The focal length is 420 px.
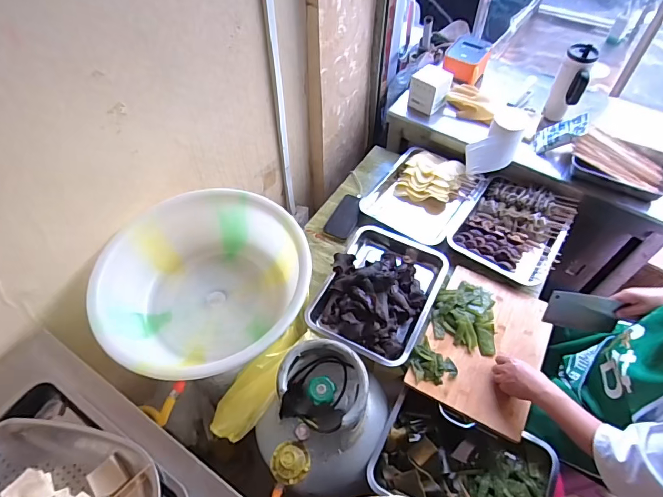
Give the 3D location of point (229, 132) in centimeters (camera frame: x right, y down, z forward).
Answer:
(-25.4, -28.8, 103.5)

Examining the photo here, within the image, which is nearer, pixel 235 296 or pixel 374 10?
pixel 235 296

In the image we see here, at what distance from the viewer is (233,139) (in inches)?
41.86

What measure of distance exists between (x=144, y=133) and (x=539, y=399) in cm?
94.4

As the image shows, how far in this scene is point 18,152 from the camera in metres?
0.645

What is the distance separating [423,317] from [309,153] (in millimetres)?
680

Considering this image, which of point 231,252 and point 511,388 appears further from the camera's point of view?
point 231,252

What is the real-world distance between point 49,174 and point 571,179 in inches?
51.45

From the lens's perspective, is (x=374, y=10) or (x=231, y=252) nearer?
(x=231, y=252)

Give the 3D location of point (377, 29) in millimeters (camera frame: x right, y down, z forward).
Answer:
(140, -673, 1279)

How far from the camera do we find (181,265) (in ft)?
3.079

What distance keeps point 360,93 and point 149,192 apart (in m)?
0.802

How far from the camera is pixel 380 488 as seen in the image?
867 millimetres

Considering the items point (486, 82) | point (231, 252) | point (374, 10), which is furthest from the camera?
point (486, 82)

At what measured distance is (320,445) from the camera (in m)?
0.859

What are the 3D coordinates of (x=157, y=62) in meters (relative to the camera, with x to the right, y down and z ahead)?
(-0.321, -0.342, 0.765)

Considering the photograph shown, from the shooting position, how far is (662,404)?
765 millimetres

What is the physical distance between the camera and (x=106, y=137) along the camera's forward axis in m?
0.751

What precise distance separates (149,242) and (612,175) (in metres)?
1.243

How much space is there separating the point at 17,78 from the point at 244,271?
0.547m

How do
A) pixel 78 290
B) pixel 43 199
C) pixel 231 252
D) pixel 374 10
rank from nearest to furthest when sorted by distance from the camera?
1. pixel 43 199
2. pixel 78 290
3. pixel 231 252
4. pixel 374 10

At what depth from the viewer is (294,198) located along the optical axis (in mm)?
1470

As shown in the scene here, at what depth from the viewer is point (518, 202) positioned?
1.286 m
